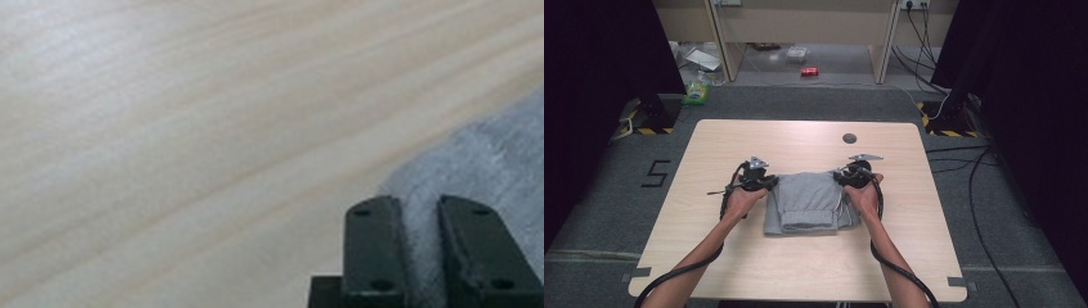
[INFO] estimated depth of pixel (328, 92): 16.7 cm.
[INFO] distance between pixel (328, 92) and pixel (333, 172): 2.7 cm.
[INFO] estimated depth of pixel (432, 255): 9.7 cm.
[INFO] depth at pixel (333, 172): 15.1 cm.
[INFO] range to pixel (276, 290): 13.3 cm.
